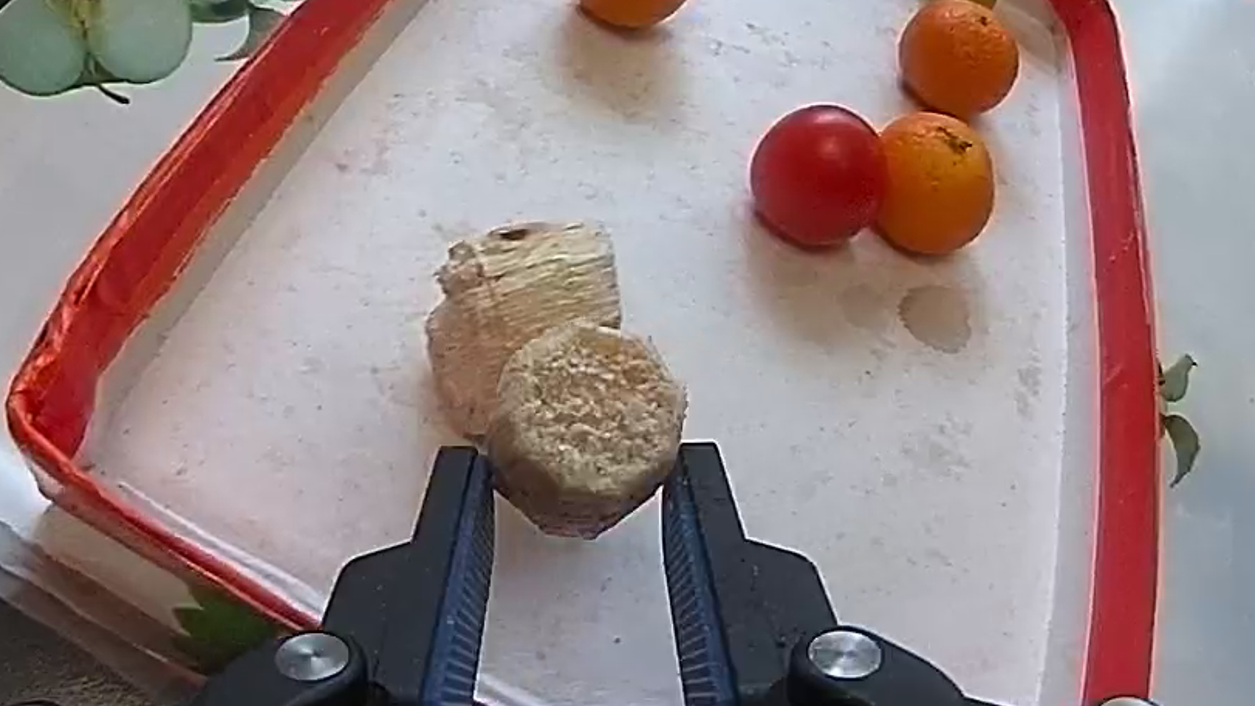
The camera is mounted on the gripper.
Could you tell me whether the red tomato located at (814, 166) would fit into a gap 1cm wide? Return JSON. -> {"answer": false}
